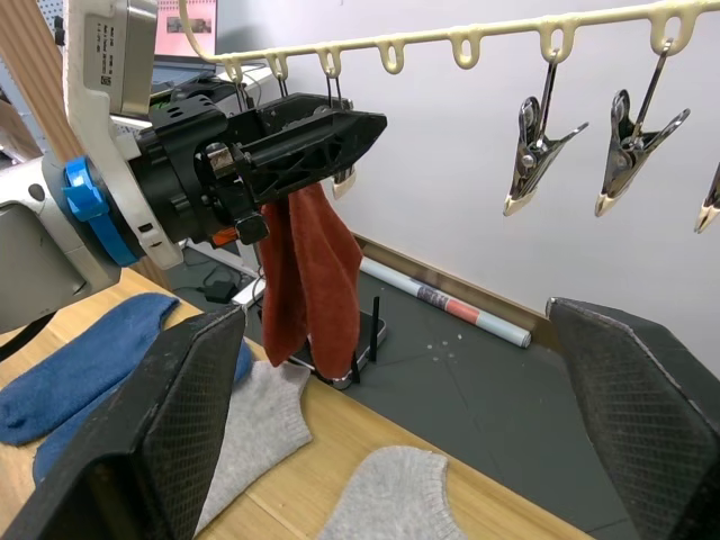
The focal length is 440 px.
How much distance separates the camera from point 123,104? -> 6.7 inches
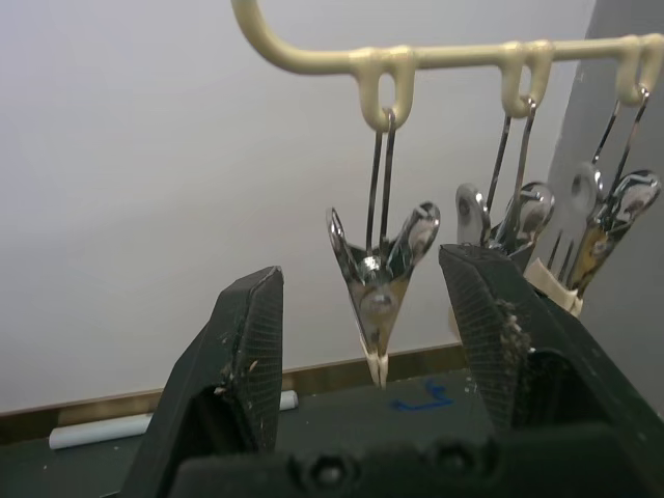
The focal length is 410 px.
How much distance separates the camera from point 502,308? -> 2.8 inches
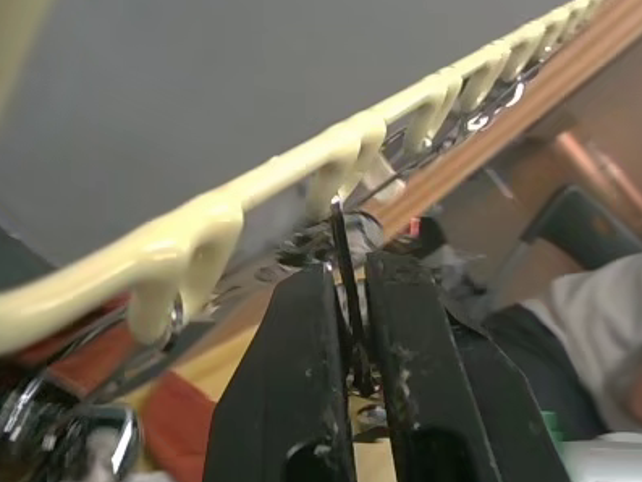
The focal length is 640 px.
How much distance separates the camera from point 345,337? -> 3.4 inches
